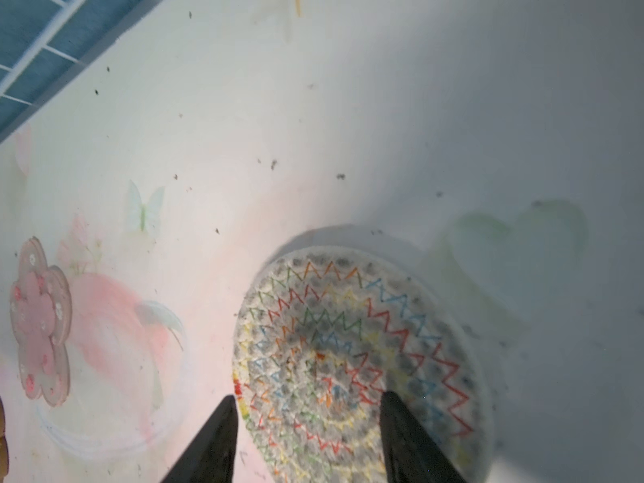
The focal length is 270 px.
Point column 485, row 102 or point column 246, row 242: which one is farther away from the camera?
point column 246, row 242

Which is nearer to us in this shot, point column 200, row 291 or point column 341, row 140?
point column 341, row 140

Along the viewing direction, how far away is point column 66, row 251 in inches? Round it.
9 inches

Which lies at the greater depth: point column 527, row 49 or point column 38, row 420?
point column 38, row 420

